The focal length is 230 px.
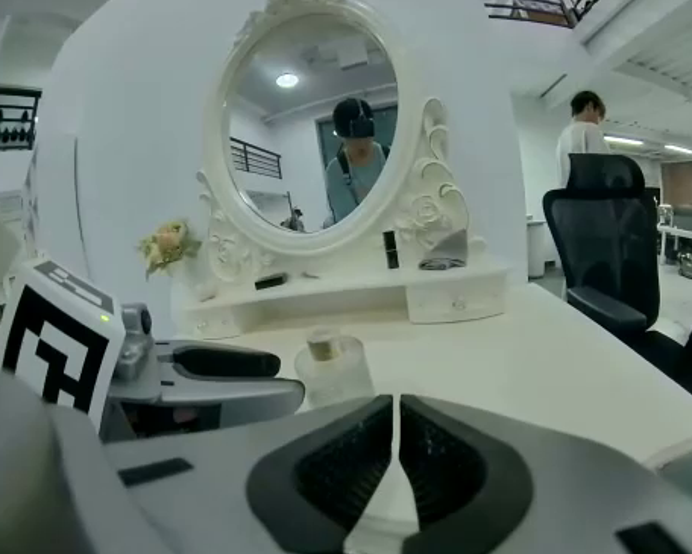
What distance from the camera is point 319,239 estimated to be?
50.2cm

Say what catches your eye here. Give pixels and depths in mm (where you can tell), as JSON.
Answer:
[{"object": "black office chair", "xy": [619, 254]}, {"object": "container", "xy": [328, 363], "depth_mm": 194}]

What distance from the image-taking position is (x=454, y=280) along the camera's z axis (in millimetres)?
328

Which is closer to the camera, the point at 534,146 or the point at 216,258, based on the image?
the point at 216,258

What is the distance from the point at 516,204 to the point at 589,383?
38.9cm

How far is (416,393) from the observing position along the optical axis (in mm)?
229

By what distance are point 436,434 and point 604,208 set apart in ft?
3.359

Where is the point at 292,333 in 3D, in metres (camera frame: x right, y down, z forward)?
(-0.113, 0.115, 0.474)

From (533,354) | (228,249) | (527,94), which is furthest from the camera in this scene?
(527,94)

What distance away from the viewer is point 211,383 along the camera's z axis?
0.449 feet

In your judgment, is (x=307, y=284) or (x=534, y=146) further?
(x=534, y=146)

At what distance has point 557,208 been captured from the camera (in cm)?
57.5

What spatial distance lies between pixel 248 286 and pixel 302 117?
3.184 meters

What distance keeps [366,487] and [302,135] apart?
352.1 cm

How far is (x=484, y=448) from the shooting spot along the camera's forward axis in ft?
0.164

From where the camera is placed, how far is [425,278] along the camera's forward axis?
34.6 centimetres

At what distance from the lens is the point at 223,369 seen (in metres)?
0.201

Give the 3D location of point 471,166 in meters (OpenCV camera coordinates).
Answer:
(0.247, -0.231, 0.394)
